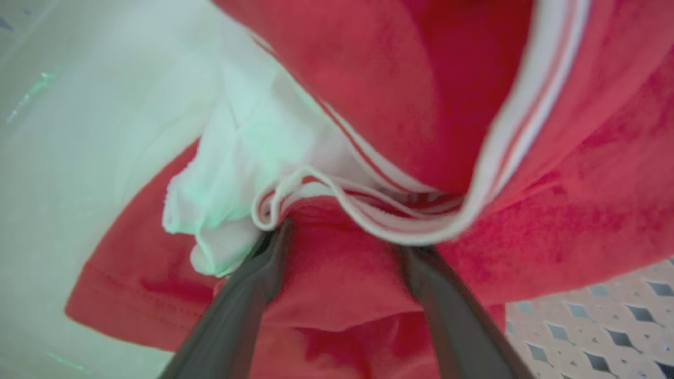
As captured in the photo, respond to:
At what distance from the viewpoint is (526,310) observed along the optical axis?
0.111m

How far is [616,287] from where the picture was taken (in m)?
0.094

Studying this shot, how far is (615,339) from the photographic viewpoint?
87 mm

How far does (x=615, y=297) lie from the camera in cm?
9.3

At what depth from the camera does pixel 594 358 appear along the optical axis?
8.9 centimetres

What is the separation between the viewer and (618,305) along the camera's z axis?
0.091 m

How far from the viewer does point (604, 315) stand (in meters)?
0.093

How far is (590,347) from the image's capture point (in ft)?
0.299

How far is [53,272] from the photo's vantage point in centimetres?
9.9
